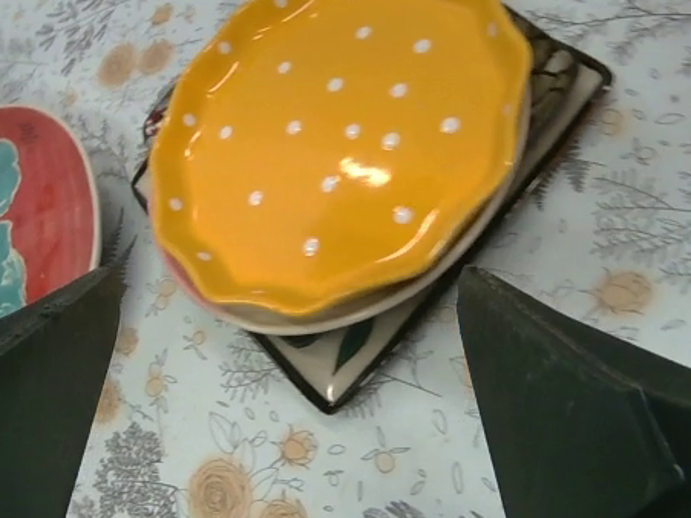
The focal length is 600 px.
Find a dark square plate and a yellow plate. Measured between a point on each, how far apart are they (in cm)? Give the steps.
Dark square plate: pixel (348, 350), depth: about 29.4 cm
Yellow plate: pixel (339, 123), depth: about 29.1 cm
Offset across the image: about 11.0 cm
Depth offset = 29.4 - 29.1 = 0.3 cm
Straight-line distance = sqrt(offset across the image^2 + depth offset^2) = sqrt(11.0^2 + 0.3^2) = 11.0 cm
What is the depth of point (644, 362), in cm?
8.7
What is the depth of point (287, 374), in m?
0.303
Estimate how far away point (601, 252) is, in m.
0.266
